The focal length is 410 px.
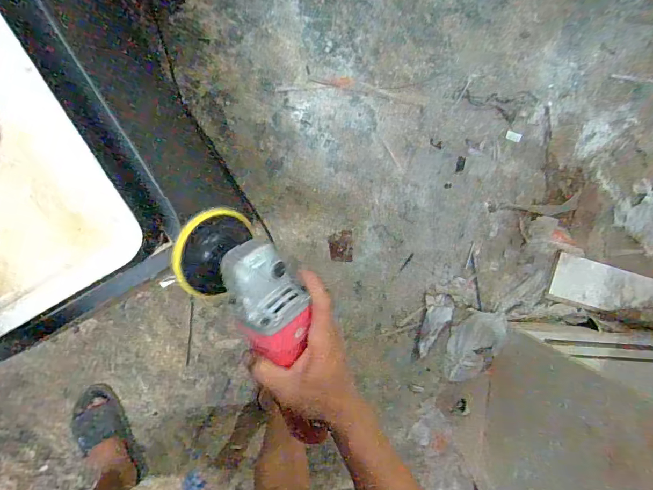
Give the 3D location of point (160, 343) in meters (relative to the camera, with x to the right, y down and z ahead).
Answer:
(-0.417, 0.247, 1.039)

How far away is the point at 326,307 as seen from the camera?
0.399 m

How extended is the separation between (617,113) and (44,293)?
128.4 cm

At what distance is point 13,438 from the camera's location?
1.035 meters

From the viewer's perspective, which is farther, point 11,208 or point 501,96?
point 501,96

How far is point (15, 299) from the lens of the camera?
1.168ft

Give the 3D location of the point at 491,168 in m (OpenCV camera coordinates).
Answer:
(0.433, -0.199, 1.042)

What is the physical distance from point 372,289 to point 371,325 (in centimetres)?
9.8

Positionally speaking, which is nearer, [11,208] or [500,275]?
[11,208]

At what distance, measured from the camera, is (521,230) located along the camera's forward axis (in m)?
1.046

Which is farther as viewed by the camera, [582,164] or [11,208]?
[582,164]

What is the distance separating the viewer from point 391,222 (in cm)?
104.9

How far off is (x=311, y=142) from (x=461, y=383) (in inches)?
29.12

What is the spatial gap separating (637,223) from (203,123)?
1.158m

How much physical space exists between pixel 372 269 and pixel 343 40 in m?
0.578

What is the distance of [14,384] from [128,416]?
27.7cm

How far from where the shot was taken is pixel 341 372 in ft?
3.507

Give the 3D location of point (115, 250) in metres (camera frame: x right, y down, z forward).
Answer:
(-0.181, 0.005, 0.357)

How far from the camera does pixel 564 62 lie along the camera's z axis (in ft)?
3.369

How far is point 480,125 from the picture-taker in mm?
1031

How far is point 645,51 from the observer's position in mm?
1048
